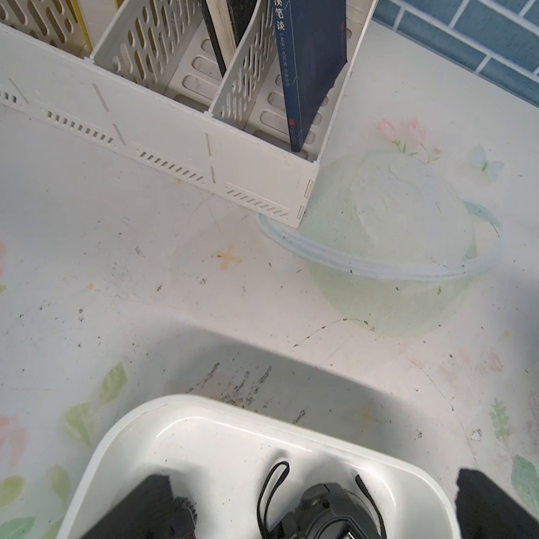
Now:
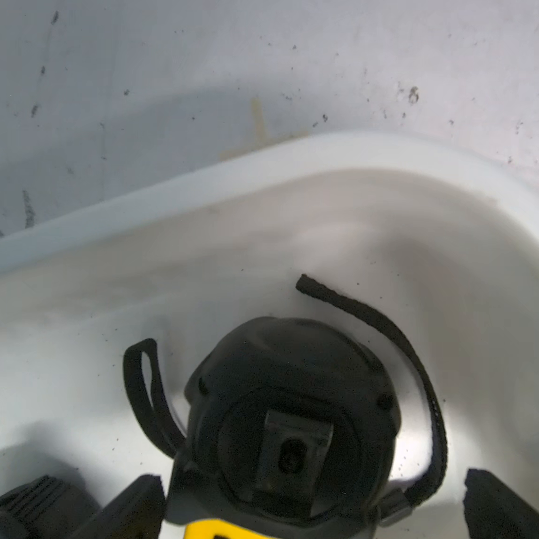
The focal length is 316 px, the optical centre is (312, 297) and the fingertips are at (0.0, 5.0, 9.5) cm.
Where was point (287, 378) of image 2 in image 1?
[357, 520]
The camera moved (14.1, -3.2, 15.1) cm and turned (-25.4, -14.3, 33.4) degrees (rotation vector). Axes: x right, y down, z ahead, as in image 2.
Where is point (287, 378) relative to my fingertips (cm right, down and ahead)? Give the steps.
Match in image 1: (357, 520)
Lens distortion: small
With the camera's turn undone = (357, 520) rotated by (25.4, 14.3, -33.4) degrees = (499, 294)
Parallax in x = 499 - 287 = 212 px
Pixels from centre = 499 - 312 = 187 px
Depth = (focal length · move right - pixels from centre · move ahead) / parallax = (316 · 14.1 - 187 · 15.1) / 212 = (4455.6 - 2823.7) / 212 = 1631.9 / 212 = 7.7 cm
Right of the camera ≈ -0.6 cm
Down from the camera ≈ 1.8 cm
From the fingertips = (right, down, depth) - fingertips = (-0.6, 1.8, 7.7) - (0.0, 5.0, 9.5) = (-0.6, -3.2, -1.8) cm
If I closed now, would that point be between the fingertips? no
